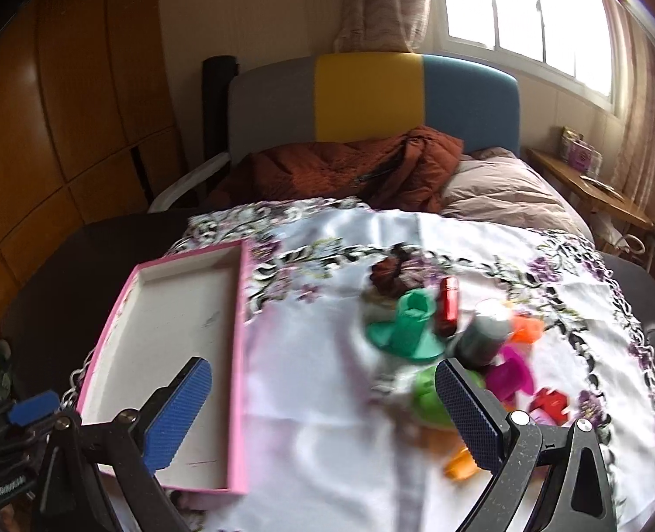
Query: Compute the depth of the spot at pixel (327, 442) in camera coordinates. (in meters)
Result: 0.175 m
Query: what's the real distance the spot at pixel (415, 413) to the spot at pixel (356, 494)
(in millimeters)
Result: 78 mm
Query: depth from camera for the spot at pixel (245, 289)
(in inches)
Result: 11.2 in
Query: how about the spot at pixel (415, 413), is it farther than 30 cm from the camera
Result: No
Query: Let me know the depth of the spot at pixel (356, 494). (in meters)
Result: 0.139 m
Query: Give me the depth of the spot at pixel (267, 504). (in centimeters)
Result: 13.3 cm
